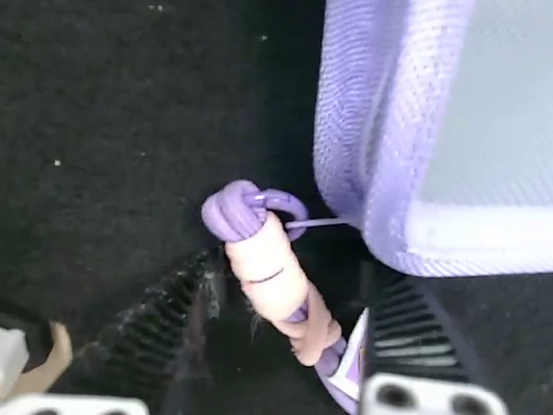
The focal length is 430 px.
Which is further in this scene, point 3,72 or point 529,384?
point 529,384

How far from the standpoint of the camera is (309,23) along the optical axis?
0.096 m

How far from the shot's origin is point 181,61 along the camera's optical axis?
98 millimetres

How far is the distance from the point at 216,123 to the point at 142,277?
0.047m

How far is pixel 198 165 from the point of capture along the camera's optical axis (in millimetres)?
107

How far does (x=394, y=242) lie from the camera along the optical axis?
0.098 m

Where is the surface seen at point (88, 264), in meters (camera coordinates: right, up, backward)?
(-0.050, -0.015, -0.116)

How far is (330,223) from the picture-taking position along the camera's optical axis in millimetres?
114

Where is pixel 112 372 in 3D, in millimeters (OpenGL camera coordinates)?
(-33, -33, -88)

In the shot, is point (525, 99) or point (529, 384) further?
point (529, 384)

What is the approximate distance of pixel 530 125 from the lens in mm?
107

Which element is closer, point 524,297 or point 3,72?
point 3,72

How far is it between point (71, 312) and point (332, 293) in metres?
0.074

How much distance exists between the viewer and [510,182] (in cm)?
11.1

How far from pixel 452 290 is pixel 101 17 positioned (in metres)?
0.118

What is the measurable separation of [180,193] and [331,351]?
0.062 m

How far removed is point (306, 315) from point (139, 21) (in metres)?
0.081

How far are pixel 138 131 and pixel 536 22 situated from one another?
94 millimetres

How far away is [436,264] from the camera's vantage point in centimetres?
10.1

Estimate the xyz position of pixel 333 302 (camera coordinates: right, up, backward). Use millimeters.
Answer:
(17, -28, -127)

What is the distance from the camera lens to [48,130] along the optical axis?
0.332 feet
